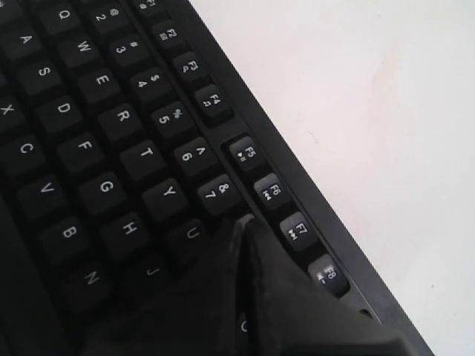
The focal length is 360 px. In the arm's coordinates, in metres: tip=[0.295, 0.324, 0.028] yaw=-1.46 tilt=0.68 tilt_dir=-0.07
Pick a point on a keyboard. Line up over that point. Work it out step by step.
Keyboard: at (132, 148)
Where the gripper would land: (232, 266)
Error right in the image ≈ -0.041 m
Error up in the image ≈ 0.045 m
Image right, in the arm's axes = (cos(yaw), sin(yaw)) = (cos(-1.46), sin(-1.46)) = (0.111, -0.994)
Image up, in the arm's axes = (-sin(yaw), cos(yaw)) = (0.994, 0.111)
Move = error right × image right + error up × image up = -0.041 × (0.111, -0.994) + 0.045 × (0.994, 0.111) = (0.040, 0.046) m
Target = tip + move = (0.295, 0.324) + (0.040, 0.046) = (0.335, 0.370) m
Distance to move = √(0.040² + 0.046²) = 0.061 m
Lined up already (within 0.02 m)? 0.061 ≥ 0.02, so no
